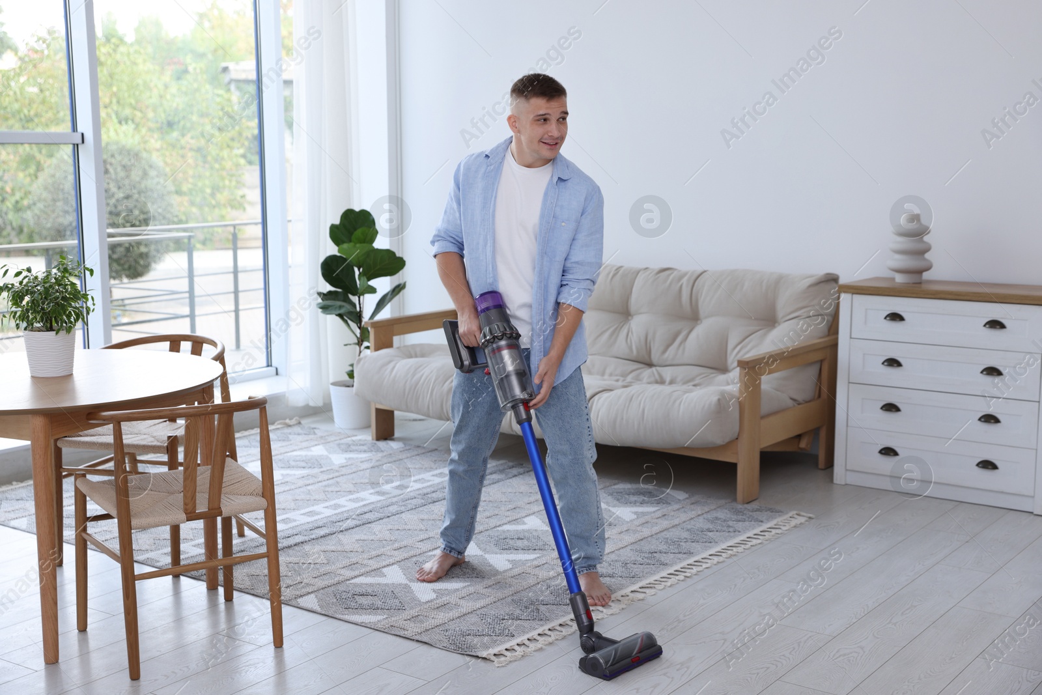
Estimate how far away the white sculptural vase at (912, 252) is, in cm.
378.3
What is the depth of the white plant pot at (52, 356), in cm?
260.7
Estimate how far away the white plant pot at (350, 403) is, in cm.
486.7
